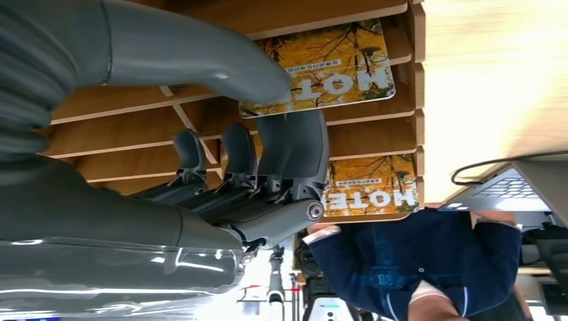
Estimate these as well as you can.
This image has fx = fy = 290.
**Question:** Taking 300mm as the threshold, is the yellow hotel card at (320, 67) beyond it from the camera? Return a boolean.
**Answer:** false

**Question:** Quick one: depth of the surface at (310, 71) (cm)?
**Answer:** 12cm

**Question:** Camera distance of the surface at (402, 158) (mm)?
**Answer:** 161mm

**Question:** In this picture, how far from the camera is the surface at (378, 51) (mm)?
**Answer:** 114mm

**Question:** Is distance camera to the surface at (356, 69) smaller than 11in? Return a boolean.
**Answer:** true

